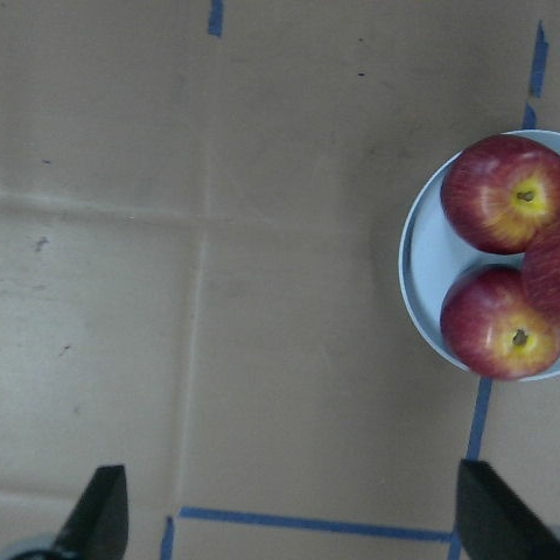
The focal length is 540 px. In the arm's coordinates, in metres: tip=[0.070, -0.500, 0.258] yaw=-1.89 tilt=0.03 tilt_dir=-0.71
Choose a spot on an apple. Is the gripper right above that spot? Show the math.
Apple: at (506, 187)
Going straight down, the gripper lands at: (263, 329)
Gap right in the picture ~ 0.150 m
Gap up in the picture ~ 0.098 m
Picture right, in the arm's axes = (cos(yaw), sin(yaw)) = (cos(-1.89), sin(-1.89)) = (-0.314, -0.949)
Picture up, in the arm's axes = (-sin(yaw), cos(yaw)) = (0.949, -0.314)
Move = gap right * picture right + gap up * picture up = 0.150 * (-0.314, -0.949) + 0.098 * (0.949, -0.314) = (0.046, -0.173) m
New position = tip + move = (0.070, -0.500) + (0.046, -0.173) = (0.116, -0.673) m
Distance to move = sqrt(0.046**2 + (-0.173)**2) = 0.179 m
Lined up (within 0.02 m)? 0.179 >= 0.02, so no
